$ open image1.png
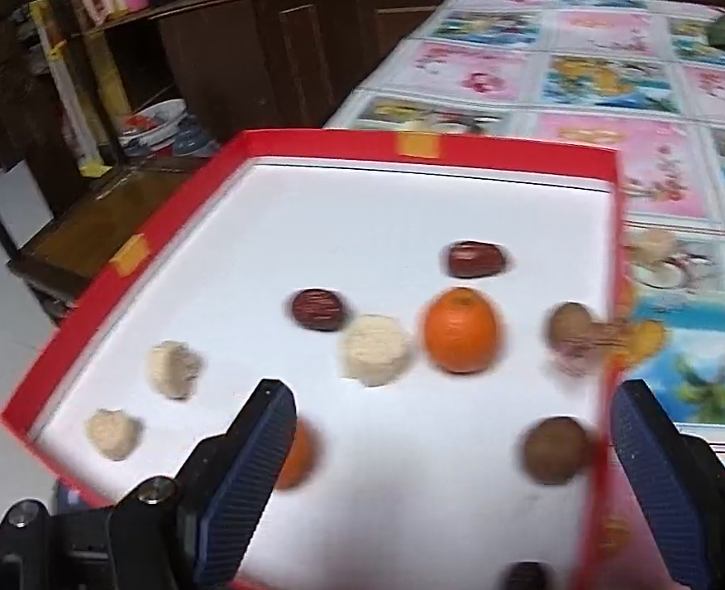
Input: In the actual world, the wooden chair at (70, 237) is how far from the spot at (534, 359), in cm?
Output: 100.6
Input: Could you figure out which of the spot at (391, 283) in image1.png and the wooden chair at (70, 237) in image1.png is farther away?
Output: wooden chair at (70, 237) in image1.png
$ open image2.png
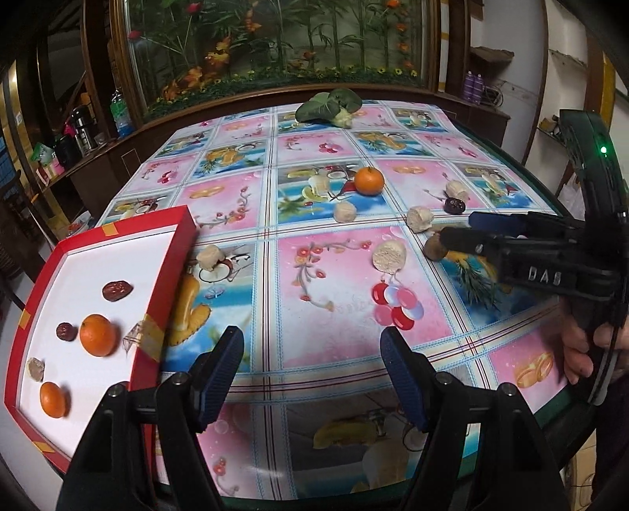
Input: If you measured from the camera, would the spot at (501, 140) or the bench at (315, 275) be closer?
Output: bench at (315, 275)
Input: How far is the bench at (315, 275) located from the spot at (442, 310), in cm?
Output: 10.8
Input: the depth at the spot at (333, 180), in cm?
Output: 29.8
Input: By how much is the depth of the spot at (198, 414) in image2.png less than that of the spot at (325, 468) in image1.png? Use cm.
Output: 12.8
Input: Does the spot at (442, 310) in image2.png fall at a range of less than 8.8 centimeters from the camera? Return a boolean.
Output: false
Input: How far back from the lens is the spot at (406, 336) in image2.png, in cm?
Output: 15.7
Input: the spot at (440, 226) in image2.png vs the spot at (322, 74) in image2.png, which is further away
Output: spot at (322, 74) in image2.png
